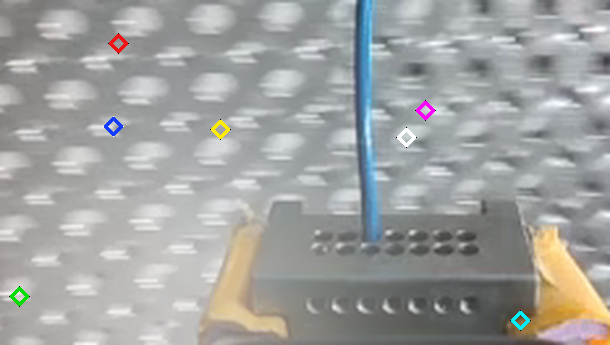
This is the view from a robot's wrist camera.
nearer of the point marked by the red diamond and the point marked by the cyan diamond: point marked by the cyan diamond
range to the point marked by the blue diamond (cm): 23.7
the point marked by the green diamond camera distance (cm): 25.4
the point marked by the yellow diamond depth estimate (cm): 23.8
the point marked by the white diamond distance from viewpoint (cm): 24.3
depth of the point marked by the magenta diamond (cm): 24.0
